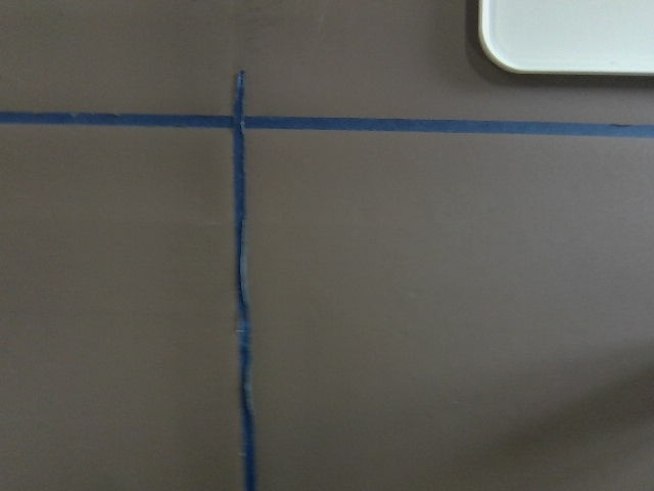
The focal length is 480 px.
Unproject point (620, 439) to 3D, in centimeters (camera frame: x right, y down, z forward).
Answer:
(23.9, 15.6, 38.5)

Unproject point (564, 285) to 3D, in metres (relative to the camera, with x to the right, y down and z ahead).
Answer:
(0.189, 0.030, 0.380)

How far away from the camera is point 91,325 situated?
392mm

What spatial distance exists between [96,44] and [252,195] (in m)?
0.17

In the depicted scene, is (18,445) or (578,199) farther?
(18,445)

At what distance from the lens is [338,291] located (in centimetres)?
38.5

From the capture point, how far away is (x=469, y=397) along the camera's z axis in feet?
1.27

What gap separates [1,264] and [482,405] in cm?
41.3

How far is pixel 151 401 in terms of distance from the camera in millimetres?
395

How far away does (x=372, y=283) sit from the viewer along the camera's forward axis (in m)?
0.38

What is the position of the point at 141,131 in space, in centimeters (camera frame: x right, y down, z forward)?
(-14.9, -9.4, 38.2)

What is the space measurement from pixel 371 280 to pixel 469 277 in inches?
3.09

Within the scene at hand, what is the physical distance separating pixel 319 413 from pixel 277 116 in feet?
0.80

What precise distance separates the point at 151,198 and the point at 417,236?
216 millimetres

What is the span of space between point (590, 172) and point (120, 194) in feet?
1.23

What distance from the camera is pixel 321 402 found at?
391 millimetres

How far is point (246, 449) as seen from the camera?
1.294 feet

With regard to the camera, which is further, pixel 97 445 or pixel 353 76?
pixel 97 445

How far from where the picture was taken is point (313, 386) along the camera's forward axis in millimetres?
390

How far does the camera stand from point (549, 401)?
386mm
